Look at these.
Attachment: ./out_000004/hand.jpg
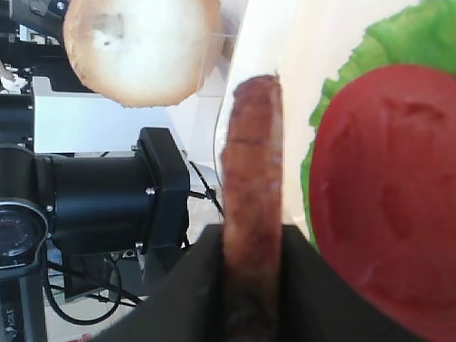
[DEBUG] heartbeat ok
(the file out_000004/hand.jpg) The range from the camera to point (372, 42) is 14.4 cm.
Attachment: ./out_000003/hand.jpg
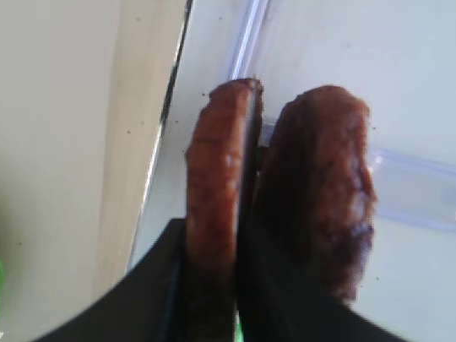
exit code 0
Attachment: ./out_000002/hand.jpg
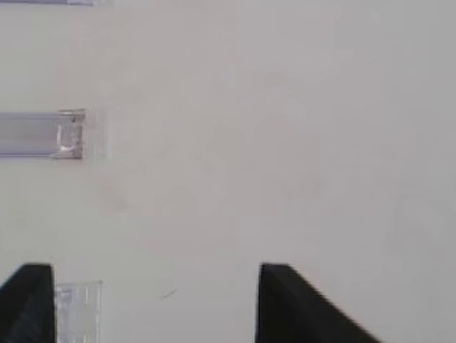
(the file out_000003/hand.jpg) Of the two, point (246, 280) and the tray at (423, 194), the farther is the tray at (423, 194).
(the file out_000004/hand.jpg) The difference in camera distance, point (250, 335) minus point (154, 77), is -18.8 cm.
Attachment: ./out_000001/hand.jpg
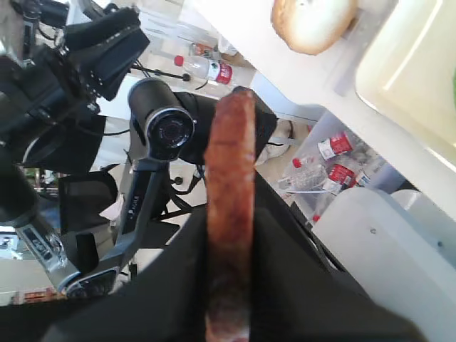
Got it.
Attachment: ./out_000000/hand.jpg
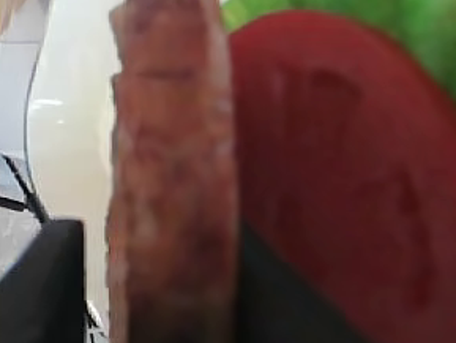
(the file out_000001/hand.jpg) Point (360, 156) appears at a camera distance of 113.8 cm.
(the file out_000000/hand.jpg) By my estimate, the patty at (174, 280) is 10.0 cm from the camera.
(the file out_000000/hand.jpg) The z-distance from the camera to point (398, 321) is 12.9 cm.
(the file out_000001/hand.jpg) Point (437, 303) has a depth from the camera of 50.5 cm.
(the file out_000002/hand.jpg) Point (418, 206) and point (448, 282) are 5.1 cm apart.
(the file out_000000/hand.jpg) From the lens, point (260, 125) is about 15.3 cm away.
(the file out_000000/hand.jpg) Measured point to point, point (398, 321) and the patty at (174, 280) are 4.6 cm apart.
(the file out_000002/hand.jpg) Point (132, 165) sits 39.2 cm from the camera.
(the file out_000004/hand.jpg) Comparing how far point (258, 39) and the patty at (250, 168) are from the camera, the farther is point (258, 39).
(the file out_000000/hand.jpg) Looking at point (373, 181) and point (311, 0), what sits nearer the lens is point (373, 181).
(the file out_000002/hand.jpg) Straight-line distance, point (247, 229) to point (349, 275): 6.2 cm.
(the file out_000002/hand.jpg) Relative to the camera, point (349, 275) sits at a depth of 36.4 cm.
